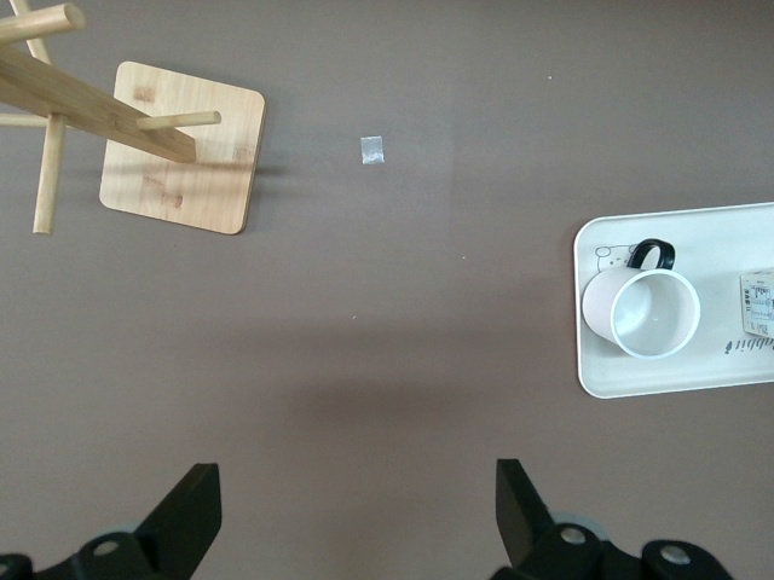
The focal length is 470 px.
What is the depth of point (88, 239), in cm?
53.3
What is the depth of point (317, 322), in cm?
55.3
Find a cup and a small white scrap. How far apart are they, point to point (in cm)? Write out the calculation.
Cup: pixel (646, 311), depth ≈ 56.6 cm
Small white scrap: pixel (371, 148), depth ≈ 53.1 cm
Difference in the image plane ≈ 38.1 cm
Depth difference = 56.6 - 53.1 = 3.5 cm
Total distance = √(difference in the image plane² + depth difference²) = √(38.1² + 3.5²) = 38.3 cm
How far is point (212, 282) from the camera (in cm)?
54.4
